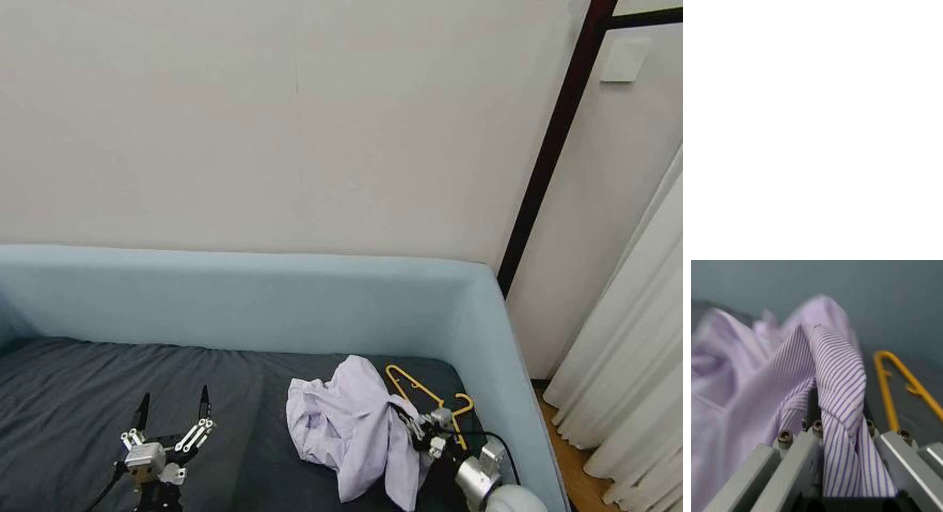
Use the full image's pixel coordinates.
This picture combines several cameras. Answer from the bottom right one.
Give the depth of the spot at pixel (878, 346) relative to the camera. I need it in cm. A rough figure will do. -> 49cm
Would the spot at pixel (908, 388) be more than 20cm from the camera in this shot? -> yes
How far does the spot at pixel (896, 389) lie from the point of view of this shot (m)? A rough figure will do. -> 0.36m
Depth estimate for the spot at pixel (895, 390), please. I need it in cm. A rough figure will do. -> 36cm
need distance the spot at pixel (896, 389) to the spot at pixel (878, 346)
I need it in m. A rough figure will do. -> 0.16m
